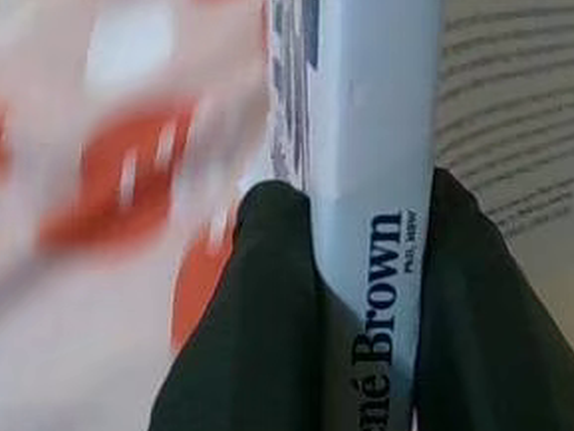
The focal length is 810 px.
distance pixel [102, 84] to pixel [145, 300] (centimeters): 12
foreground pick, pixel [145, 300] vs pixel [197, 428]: pixel [197, 428]
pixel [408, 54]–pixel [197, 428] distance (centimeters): 4
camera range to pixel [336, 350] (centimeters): 8
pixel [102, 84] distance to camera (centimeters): 38
